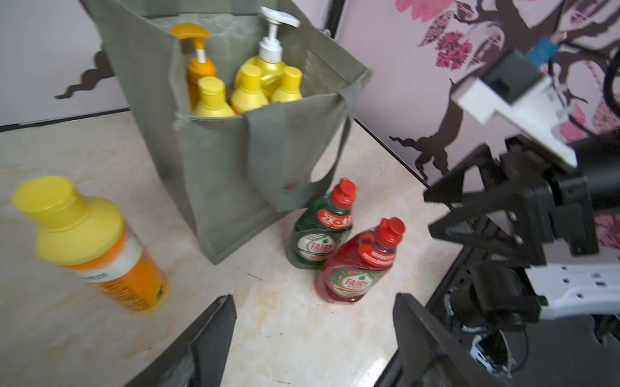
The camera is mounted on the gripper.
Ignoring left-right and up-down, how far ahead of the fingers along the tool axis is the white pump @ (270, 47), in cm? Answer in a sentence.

Measured along the approach axis, the fingertips are short of the white pump @ (270, 47) by 34.1 cm.

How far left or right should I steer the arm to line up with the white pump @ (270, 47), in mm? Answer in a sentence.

Measured left/right from the fingertips, the white pump @ (270, 47) sits 68 mm to the left.

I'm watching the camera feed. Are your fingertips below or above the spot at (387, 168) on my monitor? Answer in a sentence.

In the picture, the fingertips are below the spot at (387, 168).

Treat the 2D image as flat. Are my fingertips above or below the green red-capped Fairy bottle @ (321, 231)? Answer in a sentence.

The fingertips appear below the green red-capped Fairy bottle @ (321, 231) in the 2D image.

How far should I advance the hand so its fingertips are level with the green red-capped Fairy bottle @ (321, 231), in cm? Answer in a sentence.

Projected onto the approach axis, the distance from the fingertips to the green red-capped Fairy bottle @ (321, 231) comes to 18.5 cm.

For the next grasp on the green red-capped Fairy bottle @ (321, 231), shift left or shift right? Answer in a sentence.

To line up with the green red-capped Fairy bottle @ (321, 231), the gripper must shift right.

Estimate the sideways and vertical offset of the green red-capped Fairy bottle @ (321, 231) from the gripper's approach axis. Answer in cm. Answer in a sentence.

The alignment correction needed for the green red-capped Fairy bottle @ (321, 231) in the gripper's own frame is 1.3 cm to the right and 10.6 cm down.

